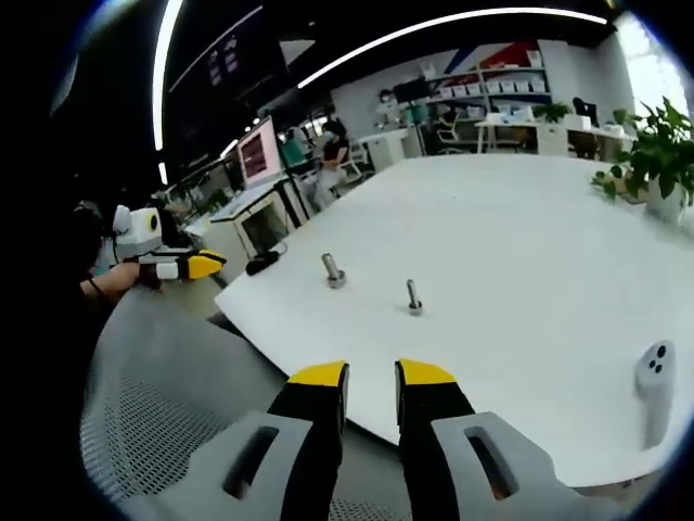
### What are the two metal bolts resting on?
On the white table

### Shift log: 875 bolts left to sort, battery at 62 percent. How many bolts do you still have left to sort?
I have 875 bolts left to sort.

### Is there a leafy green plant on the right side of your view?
Yes, there is a leafy green plant on the right.

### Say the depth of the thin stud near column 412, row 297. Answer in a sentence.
The distance between the lens and the thin stud near column 412, row 297 is 31 cm.

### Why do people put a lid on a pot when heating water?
A lid traps the heat so the water boils faster.

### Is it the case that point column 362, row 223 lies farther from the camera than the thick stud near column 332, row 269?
yes

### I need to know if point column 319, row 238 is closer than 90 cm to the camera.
yes

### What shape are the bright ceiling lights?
Long thin strips

